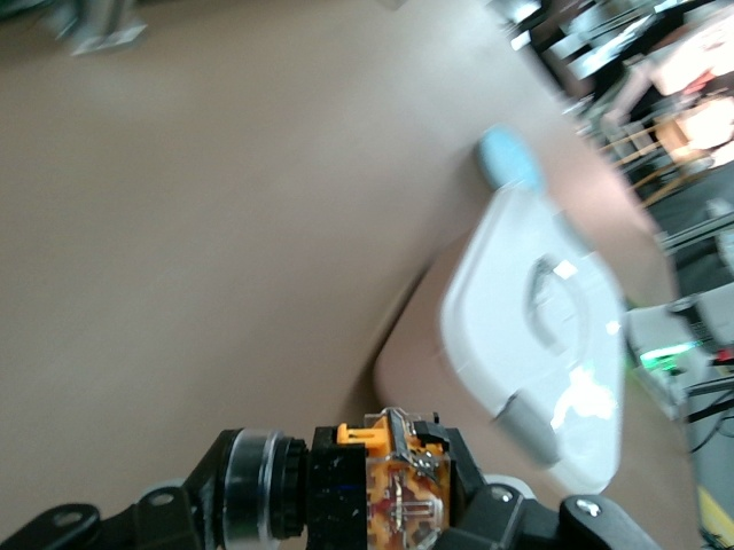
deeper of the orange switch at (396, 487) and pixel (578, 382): pixel (578, 382)
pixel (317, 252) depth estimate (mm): 516
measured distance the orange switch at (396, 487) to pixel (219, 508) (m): 0.049
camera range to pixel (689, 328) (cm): 79.8
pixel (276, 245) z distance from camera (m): 0.485
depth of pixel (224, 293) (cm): 42.4
